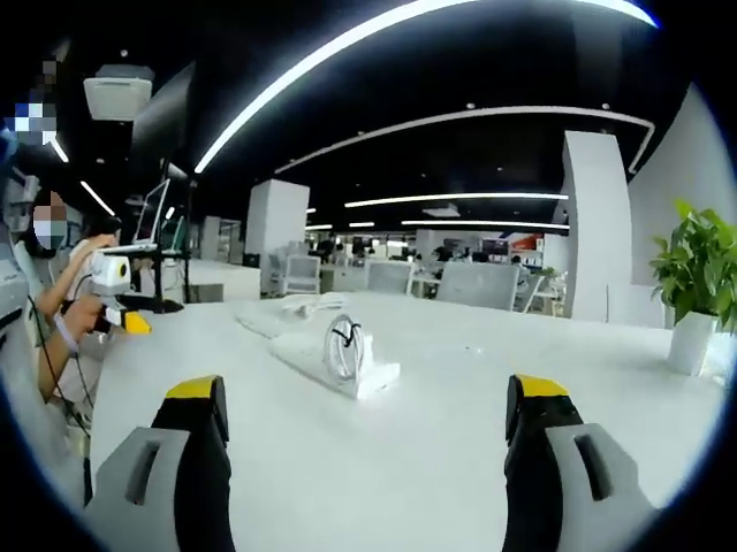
(1) Next: pixel (263, 424) or pixel (499, 368), which is closer to the camera?
Solution: pixel (263, 424)
(2) Who's closer to the camera, pixel (462, 309) or pixel (428, 166)?
Solution: pixel (462, 309)
(3) How far back from the lens is the strip at (303, 349), in mm? It may not be in the frame, in which case answer n/a.
Solution: 343mm
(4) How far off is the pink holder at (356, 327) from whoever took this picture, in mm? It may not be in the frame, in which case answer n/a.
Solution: n/a
